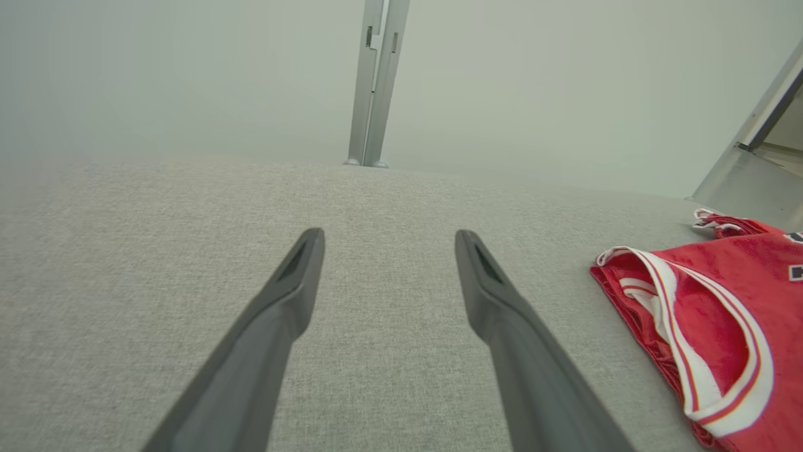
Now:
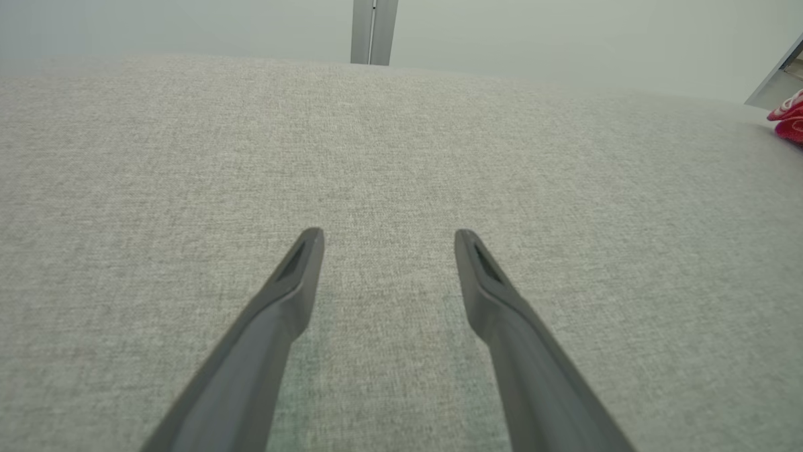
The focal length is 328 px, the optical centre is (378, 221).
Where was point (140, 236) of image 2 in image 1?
[198, 298]
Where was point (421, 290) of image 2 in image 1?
[371, 340]
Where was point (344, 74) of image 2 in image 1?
[339, 177]
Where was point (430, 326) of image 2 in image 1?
[373, 362]
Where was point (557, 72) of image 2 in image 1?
[523, 163]
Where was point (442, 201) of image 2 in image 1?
[393, 281]
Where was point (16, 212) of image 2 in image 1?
[116, 278]
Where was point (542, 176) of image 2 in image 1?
hidden
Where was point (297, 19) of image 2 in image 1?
[306, 116]
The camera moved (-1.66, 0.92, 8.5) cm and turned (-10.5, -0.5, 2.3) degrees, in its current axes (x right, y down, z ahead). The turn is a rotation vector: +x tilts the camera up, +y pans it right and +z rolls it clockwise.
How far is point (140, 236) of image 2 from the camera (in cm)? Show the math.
Match in image 1: (198, 298)
Lens distortion: small
Corrected for the turn = (198, 298) rotated by (10.5, 0.5, -2.3) degrees = (208, 243)
Disparity in x = 208 - 140 = 68 px
Pixels from centre = 208 - 378 = -170 px
Depth = (focal length × move right - pixels from centre × move ahead) / disparity = (328 × (-1.66) - (-170) × 8.5) / 68 = (-544.48 - (-1445)) / 68 = 900.52 / 68 = 13.2 cm
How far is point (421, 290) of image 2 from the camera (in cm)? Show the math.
Match in image 1: (371, 340)
Lens distortion: small
Corrected for the turn = (371, 340) rotated by (10.5, 0.5, -2.3) degrees = (378, 276)
Disparity in x = 378 - 421 = -43 px
Pixels from centre = 378 - 378 = 0 px
Depth = (focal length × move right - pixels from centre × move ahead) / disparity = (328 × (-1.66) - 0 × 8.5) / (-43) = (-544.48 - 0) / (-43) = -544.48 / (-43) = 12.7 cm
